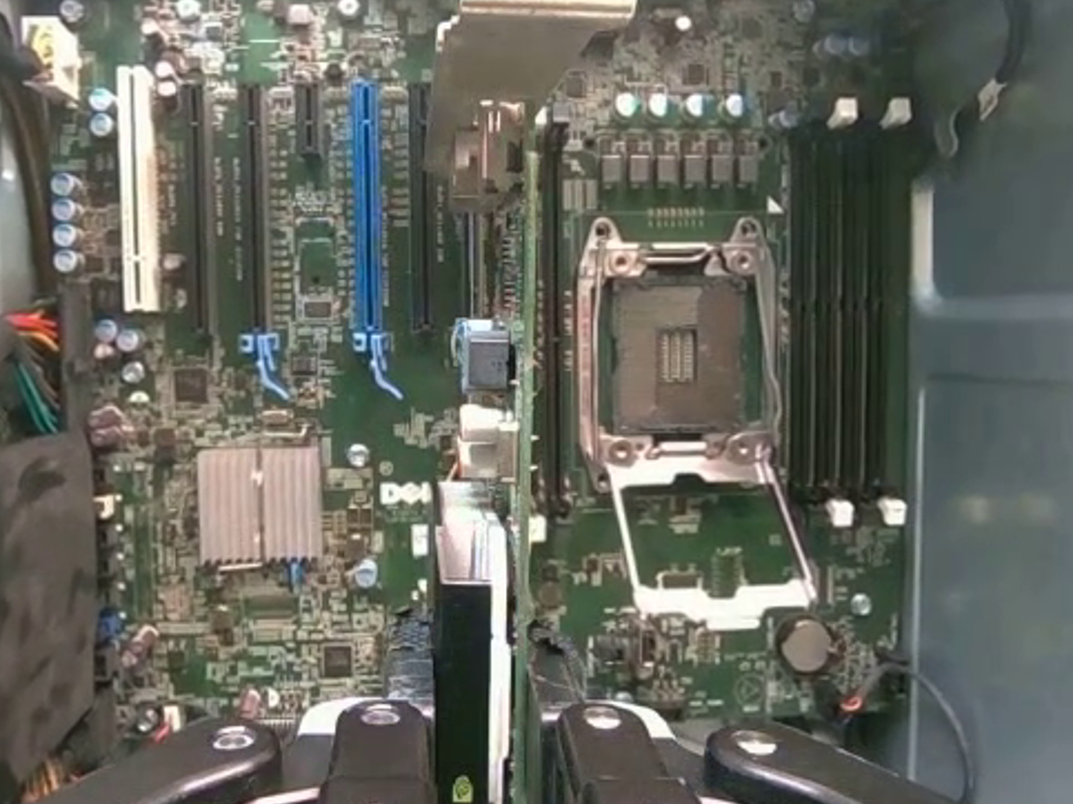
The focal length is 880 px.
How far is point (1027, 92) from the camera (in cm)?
27.4
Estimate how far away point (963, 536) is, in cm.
30.7
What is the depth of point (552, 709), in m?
0.115
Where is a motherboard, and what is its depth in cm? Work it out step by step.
Pixel: (305, 316)
Edge pixels: (97, 364), (903, 302)
Apparent span = √((903 − 97)² + (364 − 302)²) = 808 px
Actual span ≈ 30.6 cm
Depth = focal length × actual span ÷ apparent span = 880 × 30.6 ÷ 808 = 33.3 cm
